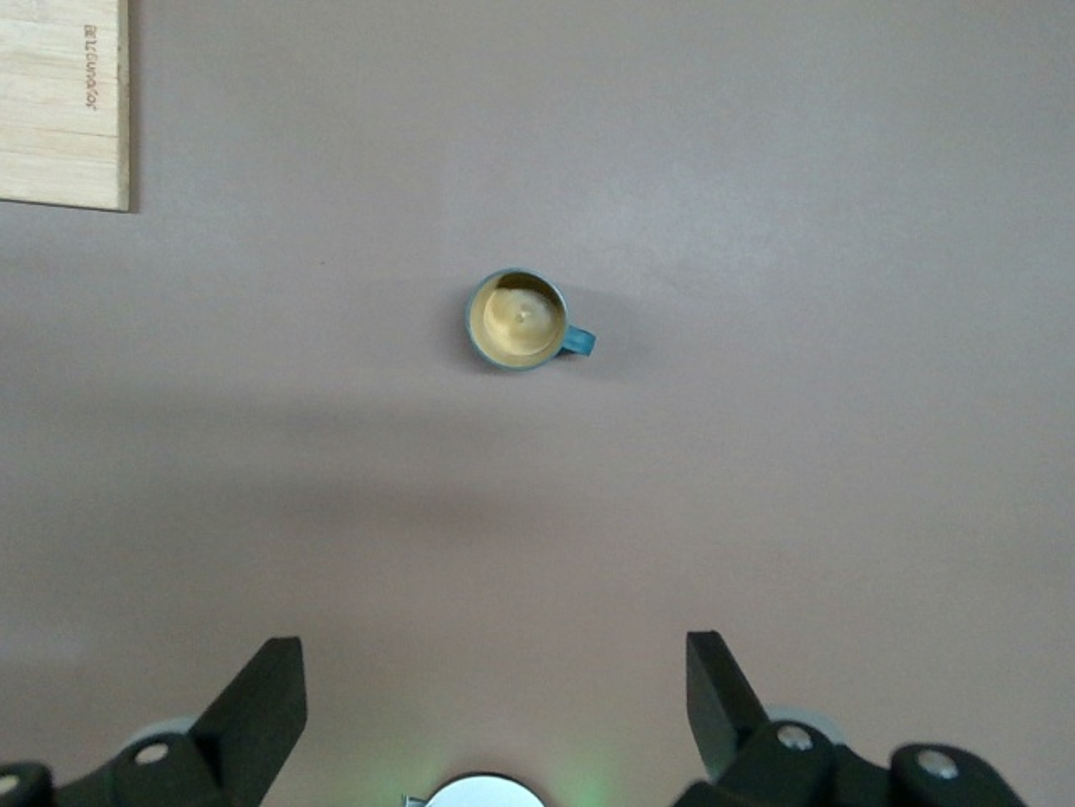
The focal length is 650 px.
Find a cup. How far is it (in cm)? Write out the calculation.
Position in the image: (521, 327)
Edges: (482, 357), (561, 298)
Span in the image = sqrt((561 - 482)^2 + (357 - 298)^2) = 99 px
Physical span: about 8.9 cm
Distance = focal length * physical span / span in the image = 650 * 8.9 / 99 = 58.4 cm
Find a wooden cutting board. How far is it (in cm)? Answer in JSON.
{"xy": [64, 100], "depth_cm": 57.9}
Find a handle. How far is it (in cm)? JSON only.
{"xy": [580, 340], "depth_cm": 58.1}
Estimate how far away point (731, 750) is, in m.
0.116
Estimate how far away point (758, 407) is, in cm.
62.2
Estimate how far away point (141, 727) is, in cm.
69.8
